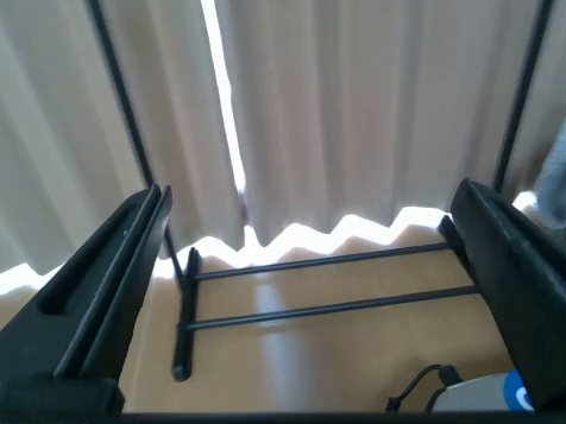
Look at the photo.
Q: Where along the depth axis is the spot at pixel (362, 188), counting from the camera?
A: The spot at pixel (362, 188) sits about 1.075 m away.
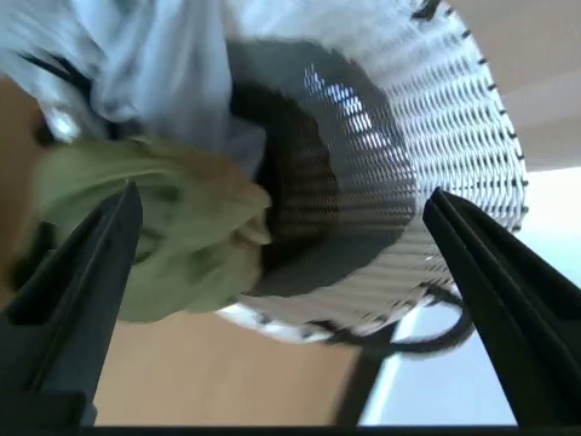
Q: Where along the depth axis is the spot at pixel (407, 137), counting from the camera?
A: The spot at pixel (407, 137) sits about 0.589 m away.
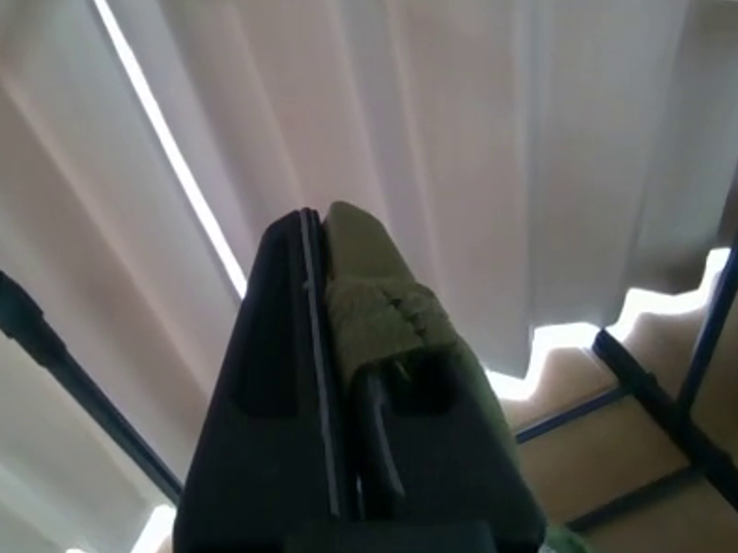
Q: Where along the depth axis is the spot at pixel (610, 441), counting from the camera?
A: The spot at pixel (610, 441) sits about 1.127 m away.
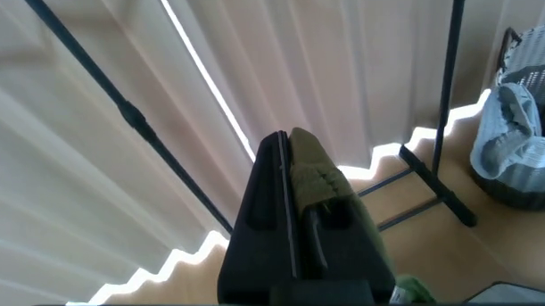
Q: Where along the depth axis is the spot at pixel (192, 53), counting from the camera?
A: The spot at pixel (192, 53) sits about 0.679 m away.
